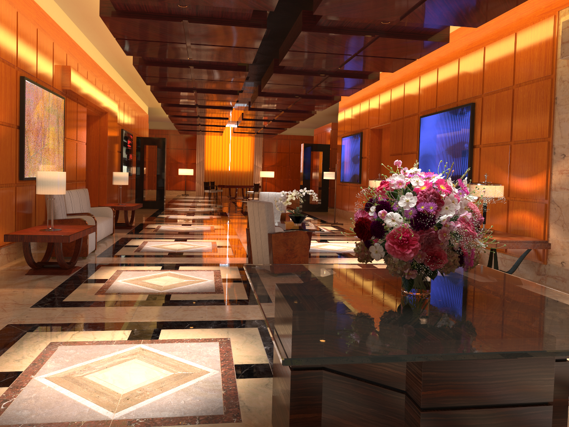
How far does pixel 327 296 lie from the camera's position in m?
2.31

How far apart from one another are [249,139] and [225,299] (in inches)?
960

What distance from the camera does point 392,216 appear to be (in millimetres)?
2174

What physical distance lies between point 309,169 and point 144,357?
584 inches

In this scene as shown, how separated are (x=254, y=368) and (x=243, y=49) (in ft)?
18.7

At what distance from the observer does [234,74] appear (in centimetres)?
976

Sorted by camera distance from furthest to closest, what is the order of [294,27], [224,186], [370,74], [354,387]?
[224,186] > [370,74] > [294,27] > [354,387]

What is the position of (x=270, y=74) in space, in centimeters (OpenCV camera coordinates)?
(-29, -244, 1006)

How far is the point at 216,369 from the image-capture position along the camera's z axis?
3.29m

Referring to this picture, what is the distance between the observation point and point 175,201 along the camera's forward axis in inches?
866

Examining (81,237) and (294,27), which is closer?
(81,237)

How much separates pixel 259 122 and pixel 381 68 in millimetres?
10016

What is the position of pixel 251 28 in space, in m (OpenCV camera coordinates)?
(-0.45, -2.24, 6.65)

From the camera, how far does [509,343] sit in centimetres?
171

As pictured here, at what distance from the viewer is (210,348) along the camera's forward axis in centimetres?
367

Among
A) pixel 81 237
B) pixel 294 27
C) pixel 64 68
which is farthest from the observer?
pixel 64 68

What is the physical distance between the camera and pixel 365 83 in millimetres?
10342

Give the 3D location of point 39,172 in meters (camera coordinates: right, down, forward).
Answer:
(-2.97, -0.26, 5.96)

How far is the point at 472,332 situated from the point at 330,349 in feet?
1.92

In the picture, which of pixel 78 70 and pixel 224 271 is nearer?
pixel 224 271

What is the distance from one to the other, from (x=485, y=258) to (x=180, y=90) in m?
8.06

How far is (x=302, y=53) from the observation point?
7.93 meters

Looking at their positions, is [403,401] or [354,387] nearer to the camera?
[403,401]
